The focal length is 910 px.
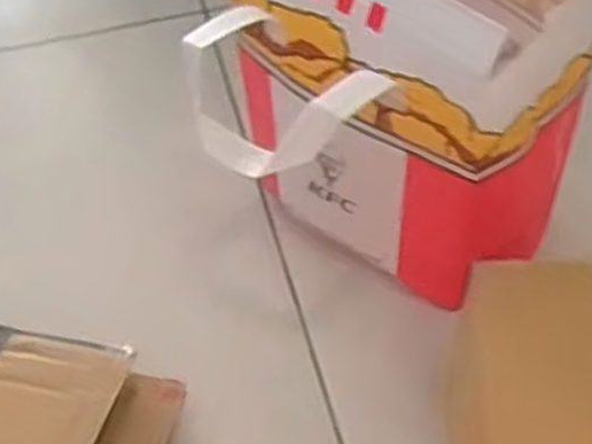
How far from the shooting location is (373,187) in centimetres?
73.4

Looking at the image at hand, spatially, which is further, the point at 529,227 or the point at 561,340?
the point at 529,227

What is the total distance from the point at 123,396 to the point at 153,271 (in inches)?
7.14

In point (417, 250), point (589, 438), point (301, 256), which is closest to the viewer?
point (589, 438)

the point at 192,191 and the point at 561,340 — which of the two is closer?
the point at 561,340

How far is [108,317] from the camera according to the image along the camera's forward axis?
0.87 metres

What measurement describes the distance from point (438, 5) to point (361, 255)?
0.972 feet

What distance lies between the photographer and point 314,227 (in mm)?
839

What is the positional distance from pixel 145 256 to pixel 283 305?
0.16 meters

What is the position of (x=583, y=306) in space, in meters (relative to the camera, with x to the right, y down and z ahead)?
(0.181, 0.054, 0.562)

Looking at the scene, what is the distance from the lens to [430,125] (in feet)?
2.08

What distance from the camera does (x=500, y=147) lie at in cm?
63.9

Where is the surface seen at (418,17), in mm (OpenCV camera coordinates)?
(81, -136, 592)

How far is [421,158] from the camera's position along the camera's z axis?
26.41 inches

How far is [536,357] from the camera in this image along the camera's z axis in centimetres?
54.6

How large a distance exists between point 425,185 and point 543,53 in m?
0.14

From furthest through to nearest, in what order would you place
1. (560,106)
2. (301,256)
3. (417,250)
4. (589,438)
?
(301,256) > (417,250) > (560,106) > (589,438)

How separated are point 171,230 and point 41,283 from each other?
12.9 cm

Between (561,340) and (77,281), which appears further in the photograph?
(77,281)

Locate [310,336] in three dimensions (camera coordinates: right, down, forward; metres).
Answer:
(0.014, 0.101, 0.816)

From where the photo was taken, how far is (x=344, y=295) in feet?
2.70

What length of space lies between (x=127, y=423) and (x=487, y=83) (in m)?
0.38

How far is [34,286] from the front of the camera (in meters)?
0.91
